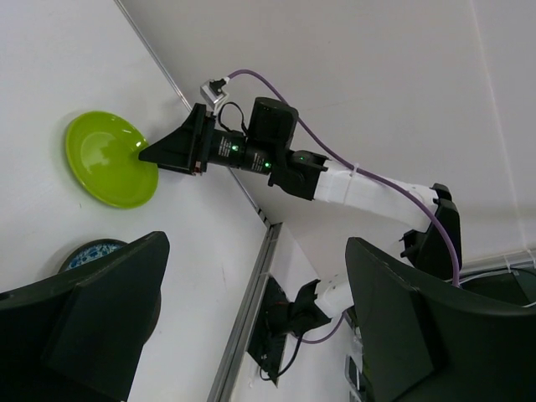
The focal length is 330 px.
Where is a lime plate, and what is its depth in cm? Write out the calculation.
Pixel: (108, 160)
Edges: (86, 112), (134, 207)
Apparent span = sqrt((134 - 86)**2 + (207 - 112)**2) = 106 px
Physical span ~ 15.0 cm
Distance = focal length * physical span / apparent span = 330 * 15.0 / 106 = 46.7 cm
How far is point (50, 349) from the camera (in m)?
0.07
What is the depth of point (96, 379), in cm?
9.1
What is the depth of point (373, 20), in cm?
60.1
